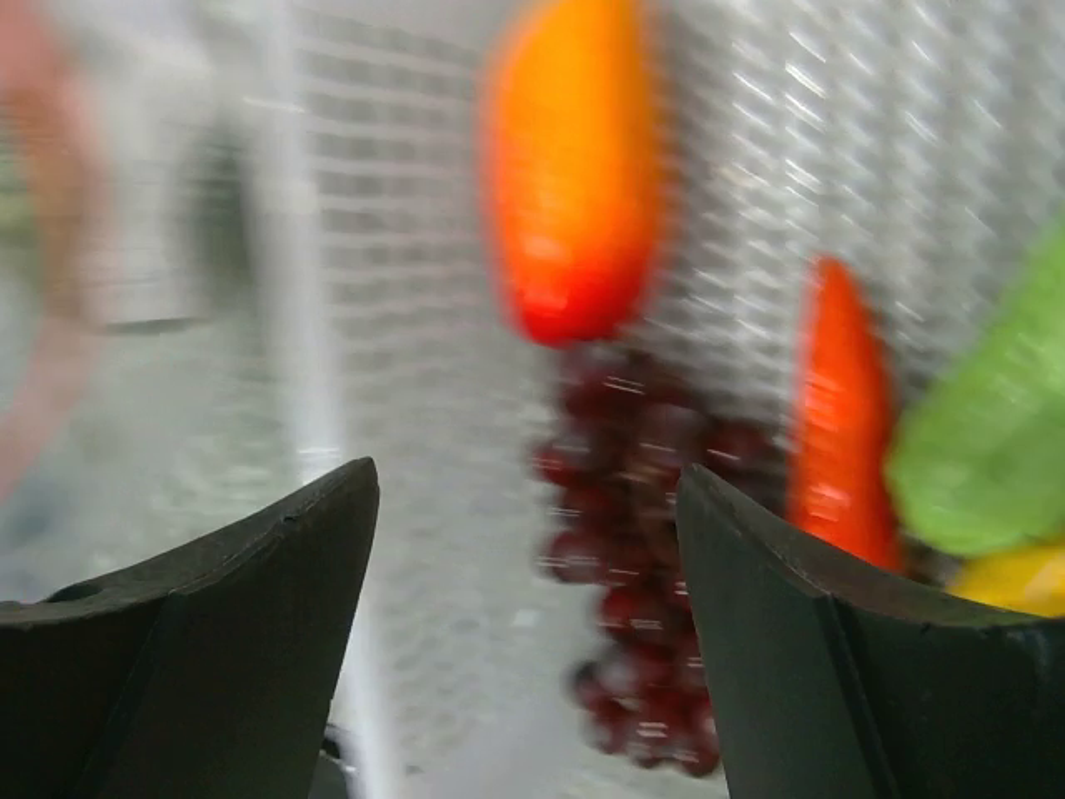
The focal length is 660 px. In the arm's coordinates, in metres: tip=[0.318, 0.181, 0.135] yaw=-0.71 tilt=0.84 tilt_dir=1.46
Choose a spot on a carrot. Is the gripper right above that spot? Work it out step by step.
Carrot: at (837, 495)
Spot straight below the gripper: (648, 414)
Offset right in the image ≈ 0.057 m
Offset up in the image ≈ -0.021 m
Image right, in the arm's axes = (cos(yaw), sin(yaw)) = (cos(-0.71), sin(-0.71)) = (0.758, -0.652)
Image up, in the arm's axes = (-sin(yaw), cos(yaw)) = (0.652, 0.758)
Move = offset right * image right + offset up * image up = 0.057 * (0.758, -0.652) + (-0.021) * (0.652, 0.758) = (0.030, -0.053) m
New position = tip + move = (0.318, 0.181) + (0.030, -0.053) = (0.348, 0.128) m
Length of the move = sqrt(0.030^2 + (-0.053)^2) = 0.061 m
Lined up (within 0.02 m)? 0.061 >= 0.02, so no
